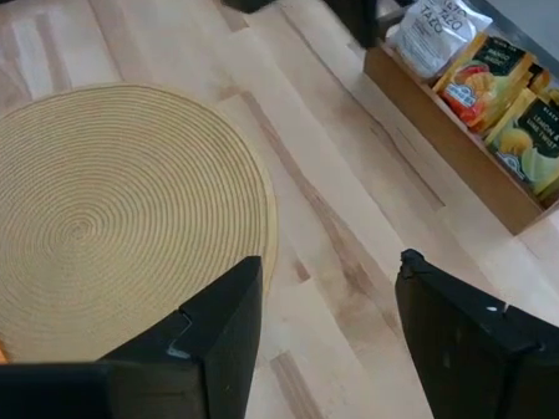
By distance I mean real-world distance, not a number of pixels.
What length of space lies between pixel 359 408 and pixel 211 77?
366mm

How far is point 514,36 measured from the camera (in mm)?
1635

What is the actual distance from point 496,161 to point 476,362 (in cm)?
31.5

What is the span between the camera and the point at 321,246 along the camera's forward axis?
0.358 metres

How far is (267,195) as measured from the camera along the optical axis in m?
0.381

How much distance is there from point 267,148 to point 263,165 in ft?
0.077

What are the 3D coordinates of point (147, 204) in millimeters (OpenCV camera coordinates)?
(-123, -5, 386)

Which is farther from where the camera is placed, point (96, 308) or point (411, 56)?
point (411, 56)

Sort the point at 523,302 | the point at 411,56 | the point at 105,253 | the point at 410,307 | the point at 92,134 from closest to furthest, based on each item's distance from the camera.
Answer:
the point at 410,307 → the point at 523,302 → the point at 105,253 → the point at 411,56 → the point at 92,134

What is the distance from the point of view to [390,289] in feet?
1.101

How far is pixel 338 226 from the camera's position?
36.6 cm

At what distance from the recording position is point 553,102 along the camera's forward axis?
321 mm

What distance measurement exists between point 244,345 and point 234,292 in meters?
0.012

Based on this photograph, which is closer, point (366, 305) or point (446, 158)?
point (366, 305)

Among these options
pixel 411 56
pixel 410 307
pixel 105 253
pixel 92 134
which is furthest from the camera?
pixel 92 134

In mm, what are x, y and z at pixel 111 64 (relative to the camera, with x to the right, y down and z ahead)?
(-196, -171, 481)

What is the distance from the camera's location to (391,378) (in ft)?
0.995

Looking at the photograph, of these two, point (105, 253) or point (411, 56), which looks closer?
point (105, 253)

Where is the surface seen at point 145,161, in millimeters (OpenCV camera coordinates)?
(-133, -48, 410)

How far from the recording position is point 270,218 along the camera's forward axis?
0.370 meters

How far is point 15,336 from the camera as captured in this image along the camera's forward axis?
33.5cm

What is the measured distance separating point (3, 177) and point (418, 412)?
1.421ft

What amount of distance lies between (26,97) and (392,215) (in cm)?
41.9
